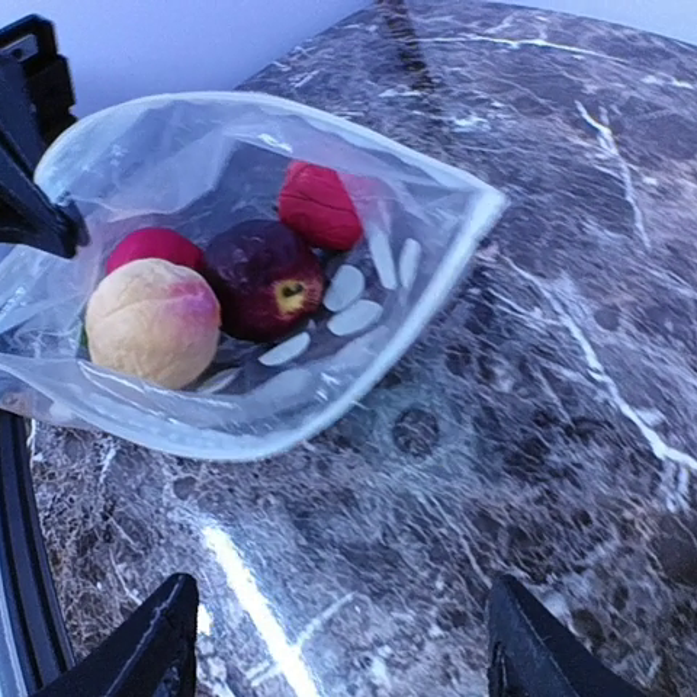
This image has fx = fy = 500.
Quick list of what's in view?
clear bag, fruit-like items, white oval pieces, marbled tabletop, black gripper parts
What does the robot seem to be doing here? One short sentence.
It seems to be packing or unpacking a clear plastic bag.
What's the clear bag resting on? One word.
Table
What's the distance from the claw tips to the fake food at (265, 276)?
Approx. 20.3 centimeters
